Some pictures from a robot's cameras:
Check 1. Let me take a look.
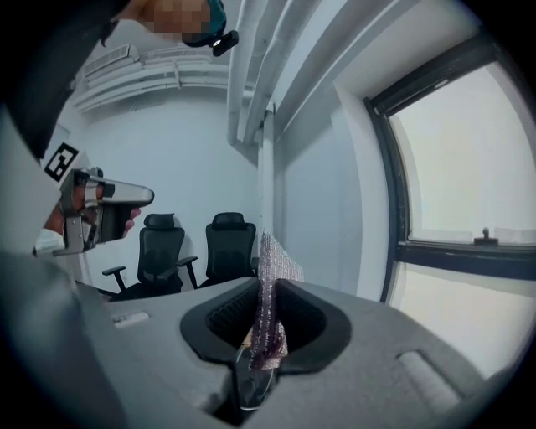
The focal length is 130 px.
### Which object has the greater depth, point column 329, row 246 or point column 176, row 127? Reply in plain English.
My answer is point column 176, row 127.

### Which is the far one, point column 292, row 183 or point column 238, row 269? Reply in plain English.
I think point column 238, row 269.

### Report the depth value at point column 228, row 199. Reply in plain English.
Estimated at 137.4 cm.

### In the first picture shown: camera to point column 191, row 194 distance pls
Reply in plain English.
It's 125.4 cm away.

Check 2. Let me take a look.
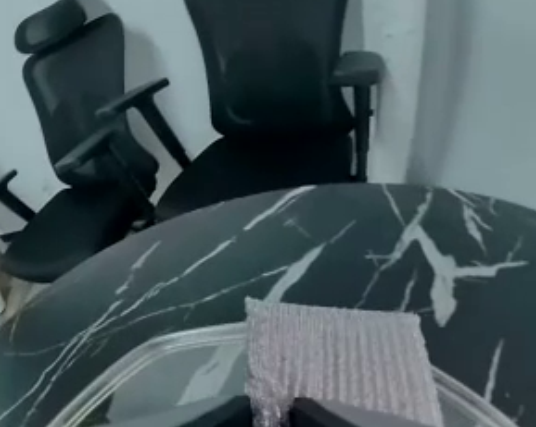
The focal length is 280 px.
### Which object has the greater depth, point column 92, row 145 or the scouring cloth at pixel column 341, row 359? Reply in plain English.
Point column 92, row 145, I'd say.

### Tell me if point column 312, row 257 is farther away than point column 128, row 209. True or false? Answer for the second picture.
false

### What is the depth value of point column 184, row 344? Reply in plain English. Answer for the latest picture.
It's roughly 17.0 cm from the lens.

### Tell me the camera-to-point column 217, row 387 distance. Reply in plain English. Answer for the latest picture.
Somewhere near 14.4 cm.

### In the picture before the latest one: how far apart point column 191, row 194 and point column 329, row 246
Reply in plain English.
Approximately 138.9 cm.

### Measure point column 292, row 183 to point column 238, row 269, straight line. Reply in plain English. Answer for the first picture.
96.9 cm

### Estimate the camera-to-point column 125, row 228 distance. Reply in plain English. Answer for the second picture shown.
About 83.8 cm.

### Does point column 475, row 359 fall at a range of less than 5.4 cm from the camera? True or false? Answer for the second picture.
false

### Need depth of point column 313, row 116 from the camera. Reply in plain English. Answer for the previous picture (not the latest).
69.9 cm from the camera.

